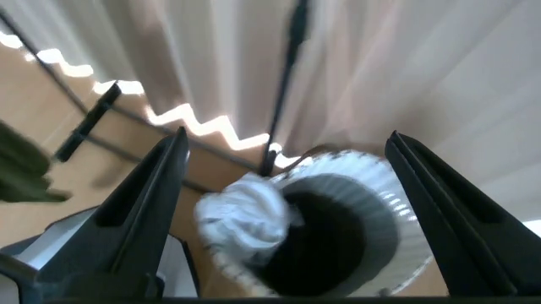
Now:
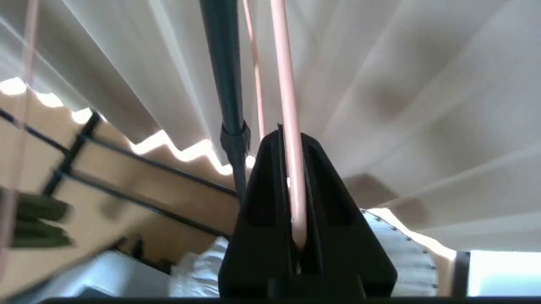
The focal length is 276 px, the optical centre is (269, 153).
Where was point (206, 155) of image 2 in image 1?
[220, 131]
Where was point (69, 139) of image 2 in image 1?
[93, 107]
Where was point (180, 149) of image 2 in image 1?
[200, 123]
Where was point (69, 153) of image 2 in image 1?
[92, 118]
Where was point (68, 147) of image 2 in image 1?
[92, 113]
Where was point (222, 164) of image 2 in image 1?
[238, 138]
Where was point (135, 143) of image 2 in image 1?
[157, 114]
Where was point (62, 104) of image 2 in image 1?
[86, 75]
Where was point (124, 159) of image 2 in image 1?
[143, 128]
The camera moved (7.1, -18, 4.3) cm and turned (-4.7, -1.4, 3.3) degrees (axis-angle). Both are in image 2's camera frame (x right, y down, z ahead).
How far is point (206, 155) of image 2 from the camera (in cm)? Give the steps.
In image 1: (220, 131)
Lens distortion: small
Corrected for the turn = (220, 131) rotated by (4.7, 1.4, -3.3) degrees = (225, 111)
Disparity in y = 111 − 155 = -44 px
Pixels from centre = 111 − 153 = -42 px
Depth = (focal length × move down − pixels from centre × move ahead) / disparity = (276 × (-18) − (-42) × 4.3) / (-44) = (-4968 − (-180.6)) / (-44) = -4787.4 / (-44) = 108.8 cm
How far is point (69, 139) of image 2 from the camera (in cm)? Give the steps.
In image 1: (93, 107)
Lens distortion: small
Corrected for the turn = (93, 107) rotated by (4.7, 1.4, -3.3) degrees = (97, 94)
Disparity in y = 94 − 139 = -45 px
Pixels from centre = 94 − 153 = -59 px
Depth = (focal length × move down − pixels from centre × move ahead) / disparity = (276 × (-18) − (-59) × 4.3) / (-45) = (-4968 − (-253.7)) / (-45) = -4714.3 / (-45) = 104.8 cm
